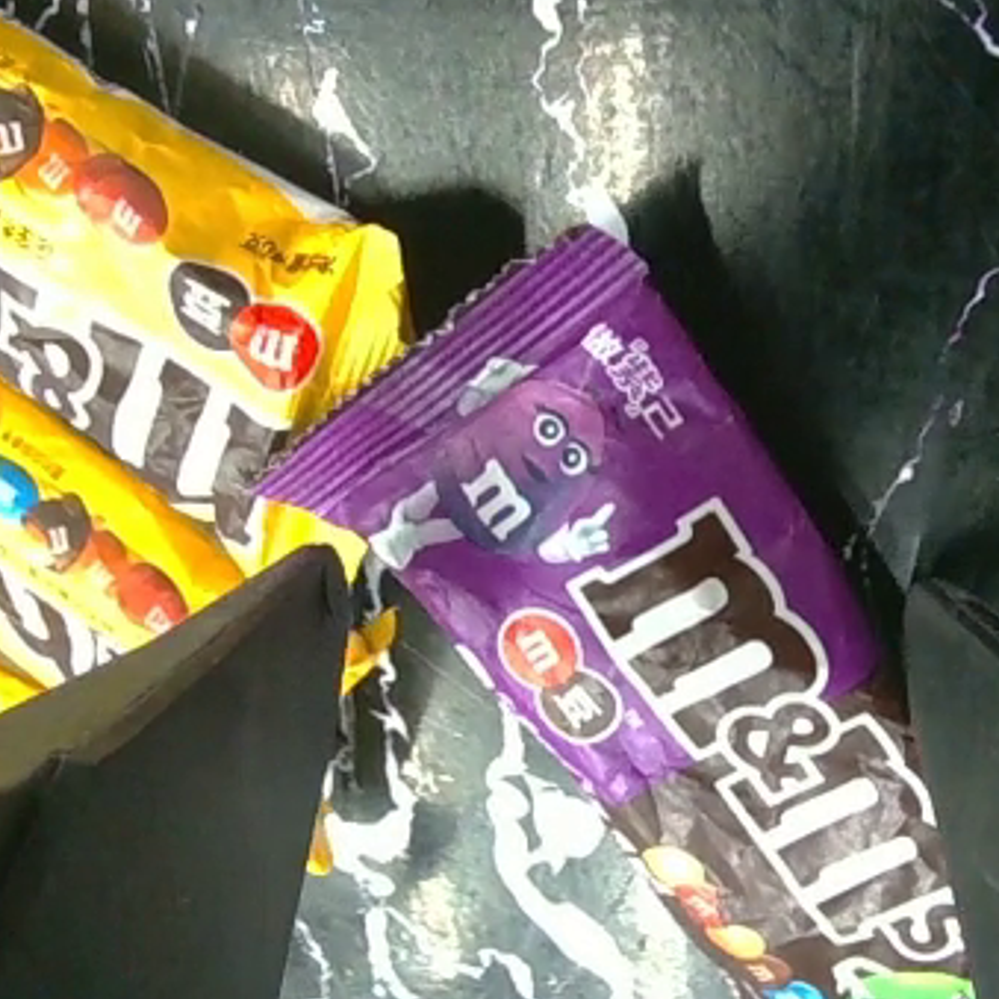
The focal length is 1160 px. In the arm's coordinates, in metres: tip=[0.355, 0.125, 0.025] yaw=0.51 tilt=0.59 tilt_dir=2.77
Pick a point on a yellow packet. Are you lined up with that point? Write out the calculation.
Yellow packet: pixel (187, 305)
Where the gripper would land: (614, 599)
Gap right in the image ≈ -0.055 m
Gap up in the image ≈ 0.035 m
Image right, in the arm's axes = (cos(yaw), sin(yaw)) = (cos(0.51), sin(0.51)) = (0.873, 0.488)
Image up, in the arm's axes = (-sin(yaw), cos(yaw)) = (-0.488, 0.873)
Move = gap right × image right + gap up × image up = -0.055 × (0.873, 0.488) + 0.035 × (-0.488, 0.873) = (-0.065, 0.004) m
Goal = tip + move = (0.355, 0.125) + (-0.065, 0.004) = (0.290, 0.129) m
Length of the move = √((-0.065)² + 0.004²) = 0.065 m
Lined up (within 0.02 m)? 0.065 ≥ 0.02, so no
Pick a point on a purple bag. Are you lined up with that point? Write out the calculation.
Purple bag: pixel (552, 472)
Where the gripper would land: (614, 599)
Gap right in the image ≈ -0.003 m
Gap up in the image ≈ 0.022 m
Image right, in the arm's axes = (cos(yaw), sin(yaw)) = (cos(0.51), sin(0.51)) = (0.873, 0.488)
Image up, in the arm's axes = (-sin(yaw), cos(yaw)) = (-0.488, 0.873)
Move = gap right × image right + gap up × image up = -0.003 × (0.873, 0.488) + 0.022 × (-0.488, 0.873) = (-0.013, 0.018) m
Goal = tip + move = (0.355, 0.125) + (-0.013, 0.018) = (0.342, 0.143) m
Length of the move = √((-0.013)² + 0.018²) = 0.022 m
Lined up (within 0.02 m)? 0.022 ≥ 0.02, so no
